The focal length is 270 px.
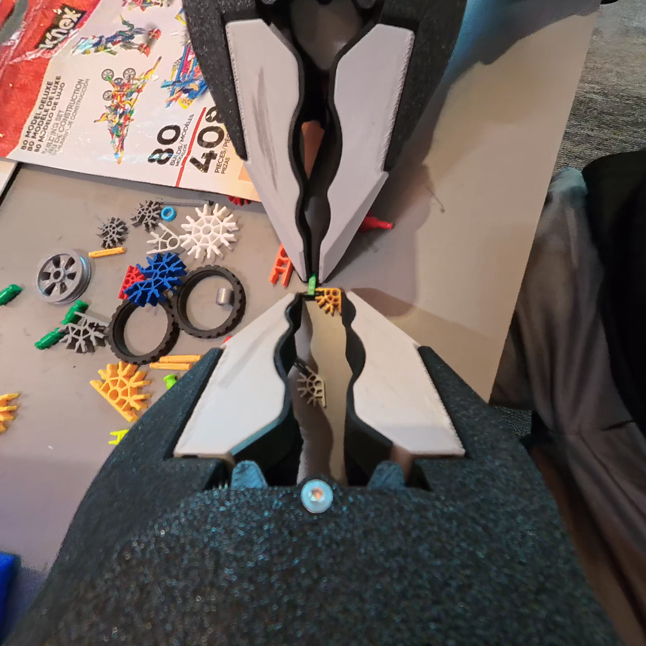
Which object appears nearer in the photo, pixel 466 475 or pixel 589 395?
pixel 466 475

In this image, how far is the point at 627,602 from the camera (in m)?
0.185

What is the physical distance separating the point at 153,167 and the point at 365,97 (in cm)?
15.7

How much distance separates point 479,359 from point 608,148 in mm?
1246

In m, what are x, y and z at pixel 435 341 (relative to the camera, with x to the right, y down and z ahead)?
(0.059, 0.009, 0.142)

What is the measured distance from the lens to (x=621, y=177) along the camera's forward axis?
209mm

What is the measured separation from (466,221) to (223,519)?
0.557 feet

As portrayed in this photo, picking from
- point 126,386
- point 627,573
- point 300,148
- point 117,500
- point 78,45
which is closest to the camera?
point 117,500

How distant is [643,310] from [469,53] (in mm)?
202

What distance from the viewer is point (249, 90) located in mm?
101

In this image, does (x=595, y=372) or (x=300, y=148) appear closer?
(x=300, y=148)

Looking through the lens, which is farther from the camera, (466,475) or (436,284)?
(436,284)

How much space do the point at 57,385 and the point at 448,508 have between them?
22.5 centimetres

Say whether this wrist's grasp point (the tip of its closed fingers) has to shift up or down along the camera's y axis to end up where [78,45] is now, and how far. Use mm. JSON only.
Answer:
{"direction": "up", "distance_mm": 214}

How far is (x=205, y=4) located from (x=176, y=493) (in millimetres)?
145

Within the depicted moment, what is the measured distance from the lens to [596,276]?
0.731 feet

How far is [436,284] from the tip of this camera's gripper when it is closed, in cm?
6.2

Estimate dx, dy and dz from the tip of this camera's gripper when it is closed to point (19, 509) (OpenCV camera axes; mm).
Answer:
(-176, 124, 5)

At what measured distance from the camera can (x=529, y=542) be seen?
0.048 metres

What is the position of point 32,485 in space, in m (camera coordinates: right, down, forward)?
(-0.170, 0.095, 0.159)

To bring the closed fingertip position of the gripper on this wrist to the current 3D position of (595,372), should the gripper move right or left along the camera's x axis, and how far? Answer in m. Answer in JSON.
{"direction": "right", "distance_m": 0.212}

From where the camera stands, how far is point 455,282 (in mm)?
146

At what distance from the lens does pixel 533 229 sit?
14.5 centimetres

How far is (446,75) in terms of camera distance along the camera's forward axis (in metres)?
0.172

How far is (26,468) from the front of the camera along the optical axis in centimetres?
16.2

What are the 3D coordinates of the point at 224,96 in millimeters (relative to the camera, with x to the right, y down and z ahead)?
(-37, -87, 103)

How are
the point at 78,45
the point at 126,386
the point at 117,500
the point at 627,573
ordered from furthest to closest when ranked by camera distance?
the point at 78,45 → the point at 627,573 → the point at 126,386 → the point at 117,500
